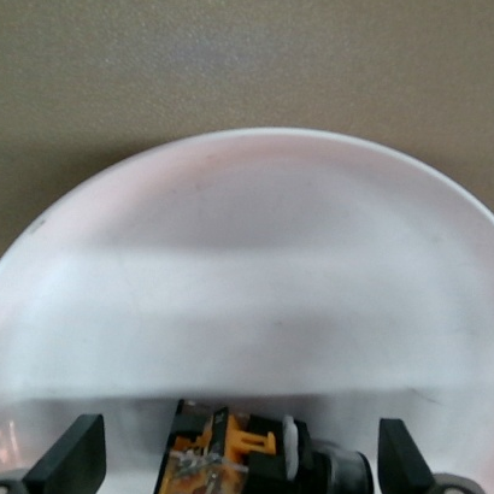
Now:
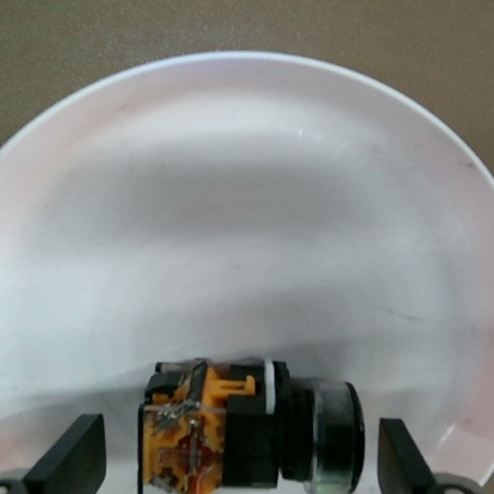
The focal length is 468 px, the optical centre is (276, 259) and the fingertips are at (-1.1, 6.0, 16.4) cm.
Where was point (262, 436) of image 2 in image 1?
out of view
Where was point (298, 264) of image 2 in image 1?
[336, 330]
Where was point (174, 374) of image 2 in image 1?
[197, 417]
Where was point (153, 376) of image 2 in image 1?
[177, 416]
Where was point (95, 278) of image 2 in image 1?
[139, 309]
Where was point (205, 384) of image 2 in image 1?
[227, 434]
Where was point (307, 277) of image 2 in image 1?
[342, 344]
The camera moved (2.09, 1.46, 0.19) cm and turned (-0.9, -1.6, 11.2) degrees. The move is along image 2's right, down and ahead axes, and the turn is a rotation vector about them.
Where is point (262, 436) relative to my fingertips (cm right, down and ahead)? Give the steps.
Match in image 1: out of view, so can't triangulate
Depth by eye ~ 13.2 cm
Right of the camera = (x - centre x) * depth / focal length = (262 - 276) * 13.2 / 468 = -0.4 cm
Down from the camera = (y - centre y) * depth / focal length = (436 - 259) * 13.2 / 468 = 5.0 cm
Offset = (right, down, depth) - fingertips = (-0.4, 5.0, 13.2) - (-1.1, 6.0, 16.4) = (0.7, -1.0, -3.2) cm
Is that point where the fingertips would close? maybe
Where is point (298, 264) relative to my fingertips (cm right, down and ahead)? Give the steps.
Match in image 1: (336, 330)
Lens distortion: small
Without the rotation = (336, 330) rotated by (0.9, 1.6, -11.2) degrees = (361, 309)
Shift in x = 361 - 298 = 63 px
Pixels from centre = 361 - 276 = 85 px
Depth = (focal length * move right - pixels from centre * move ahead) / shift = (468 * 2.09 - 85 * 0.19) / 63 = (978.12 - 16.15) / 63 = 961.97 / 63 = 15.3 cm
Right of the camera = (x - centre x) * depth / focal length = (298 - 276) * 15.3 / 468 = 0.7 cm
Down from the camera = (y - centre y) * depth / focal length = (264 - 259) * 15.3 / 468 = 0.2 cm
Offset = (right, down, depth) - fingertips = (0.7, 0.2, 15.3) - (-1.1, 6.0, 16.4) = (1.8, -5.8, -1.1) cm
Is that point where the fingertips would close? no
